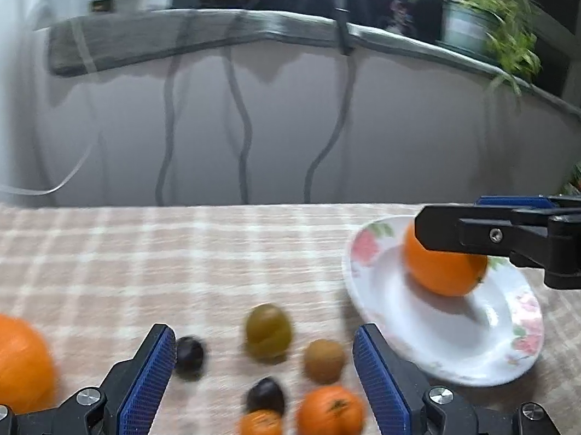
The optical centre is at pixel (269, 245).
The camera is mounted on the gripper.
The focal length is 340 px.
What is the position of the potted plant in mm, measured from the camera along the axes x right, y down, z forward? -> (410, -411, 422)
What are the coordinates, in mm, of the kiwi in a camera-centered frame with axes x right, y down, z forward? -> (36, 69, 188)
